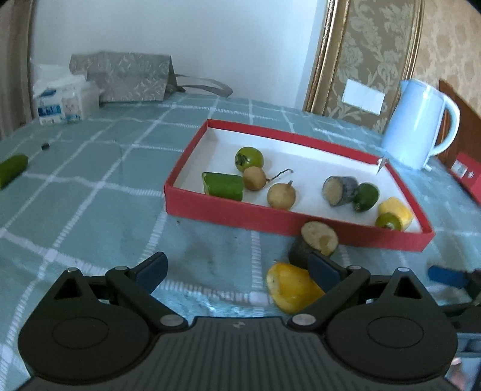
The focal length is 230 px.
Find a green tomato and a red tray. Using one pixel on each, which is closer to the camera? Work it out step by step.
Green tomato: pixel (248, 156), depth ~ 26.0 cm
Red tray: pixel (212, 148), depth ~ 32.4 cm
Depths: 26.0 < 32.4
Closer to the camera: green tomato
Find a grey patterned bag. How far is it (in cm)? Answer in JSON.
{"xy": [127, 76], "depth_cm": 44.0}
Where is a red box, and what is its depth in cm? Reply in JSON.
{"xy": [182, 202], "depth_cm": 19.6}
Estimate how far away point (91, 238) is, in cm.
16.8
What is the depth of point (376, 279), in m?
0.084
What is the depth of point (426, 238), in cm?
19.7
